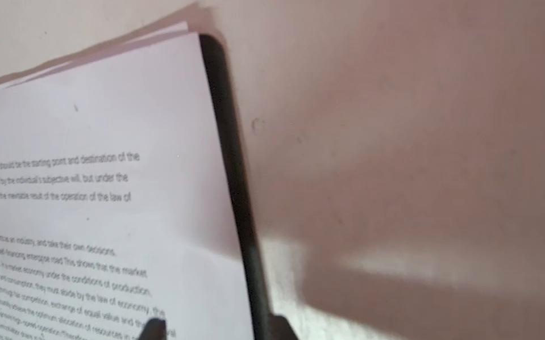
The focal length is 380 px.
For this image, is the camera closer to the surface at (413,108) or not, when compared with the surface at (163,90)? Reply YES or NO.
YES
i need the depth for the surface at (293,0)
roughly 0.085m
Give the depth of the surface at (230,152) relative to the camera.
roughly 0.103m
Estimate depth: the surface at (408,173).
roughly 0.087m
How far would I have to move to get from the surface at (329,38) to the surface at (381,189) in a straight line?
roughly 0.033m
